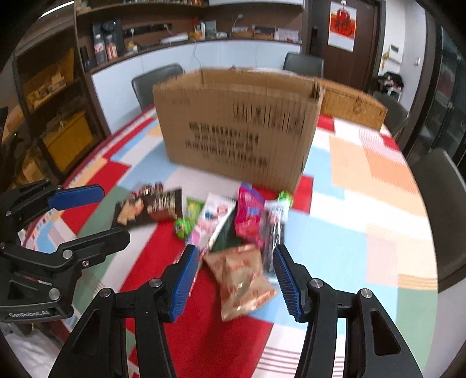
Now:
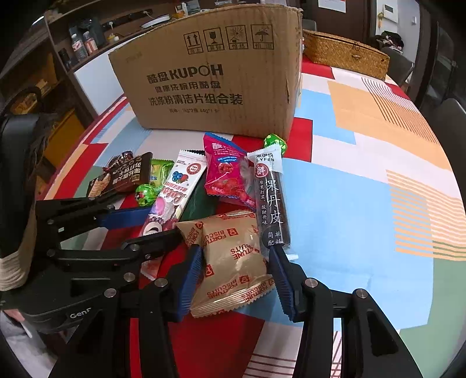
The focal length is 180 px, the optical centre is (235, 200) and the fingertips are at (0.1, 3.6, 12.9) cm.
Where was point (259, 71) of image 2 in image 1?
[286, 148]
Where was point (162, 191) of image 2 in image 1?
[197, 226]
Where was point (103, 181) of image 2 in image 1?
[135, 207]
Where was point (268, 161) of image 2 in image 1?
[279, 213]
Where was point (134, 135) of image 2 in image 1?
[161, 165]
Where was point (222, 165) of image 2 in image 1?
[249, 213]
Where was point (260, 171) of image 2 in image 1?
[272, 220]
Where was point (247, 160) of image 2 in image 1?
[265, 209]
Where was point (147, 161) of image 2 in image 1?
[180, 197]
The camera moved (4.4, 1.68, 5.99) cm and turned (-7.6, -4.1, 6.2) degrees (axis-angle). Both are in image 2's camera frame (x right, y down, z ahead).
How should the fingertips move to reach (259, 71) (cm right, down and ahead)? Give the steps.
In image 1: (286, 148)
Lens distortion: too large to triangulate
Estimated depth ≈ 12.4 cm
Right of the camera ≈ 2.1 cm
Down from the camera ≈ -11.0 cm
From the fingertips = (right, down, depth) - fingertips = (2.1, -11.0, 12.4) - (0.1, 3.6, 12.9) = (2.0, -14.6, -0.5) cm
If I closed now, would that point be between the fingertips? no
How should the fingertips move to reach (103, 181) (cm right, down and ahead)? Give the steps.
In image 1: (135, 207)
Lens distortion: too large to triangulate
Estimated depth ≈ 19.2 cm
Right of the camera ≈ -17.7 cm
Down from the camera ≈ -2.5 cm
From the fingertips = (right, down, depth) - fingertips = (-17.7, -2.5, 19.2) - (0.1, 3.6, 12.9) = (-17.8, -6.1, 6.3) cm
If I closed now, would that point be between the fingertips? no
